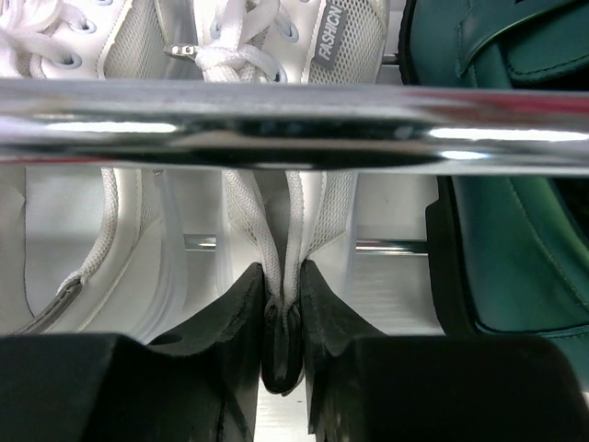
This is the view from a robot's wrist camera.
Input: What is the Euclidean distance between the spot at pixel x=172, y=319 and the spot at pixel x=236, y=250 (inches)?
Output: 2.5 inches
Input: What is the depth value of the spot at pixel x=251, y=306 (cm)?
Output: 10.0 centimetres
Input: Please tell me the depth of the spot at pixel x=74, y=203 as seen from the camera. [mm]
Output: 161 millimetres
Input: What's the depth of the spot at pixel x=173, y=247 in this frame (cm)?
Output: 16.3 centimetres
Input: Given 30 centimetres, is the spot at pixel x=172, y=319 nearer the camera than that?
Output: yes
